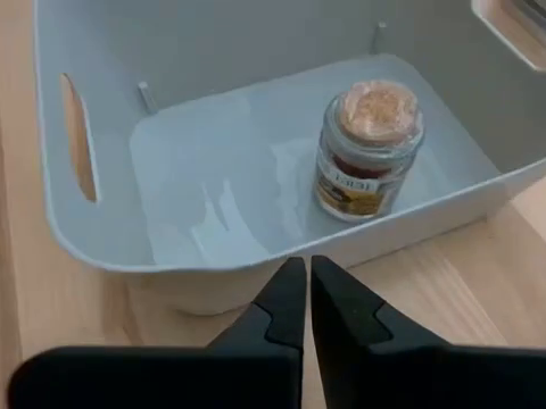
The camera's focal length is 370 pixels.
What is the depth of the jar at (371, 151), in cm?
14.0
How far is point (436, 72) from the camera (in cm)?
21.5
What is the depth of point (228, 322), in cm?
15.7
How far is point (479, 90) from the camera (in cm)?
19.4
